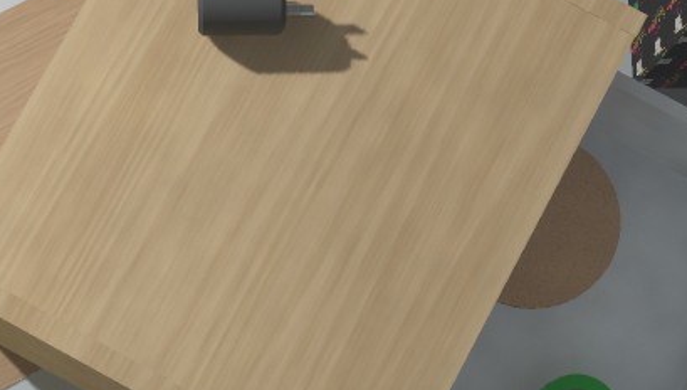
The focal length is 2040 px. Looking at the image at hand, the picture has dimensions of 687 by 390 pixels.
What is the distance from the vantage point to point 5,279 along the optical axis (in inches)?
40.11

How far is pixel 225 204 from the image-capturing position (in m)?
1.033

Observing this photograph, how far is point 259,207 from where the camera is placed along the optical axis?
1.034 m

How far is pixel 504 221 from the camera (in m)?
1.042

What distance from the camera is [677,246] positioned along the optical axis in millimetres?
1180

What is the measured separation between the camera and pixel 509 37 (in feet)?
3.473
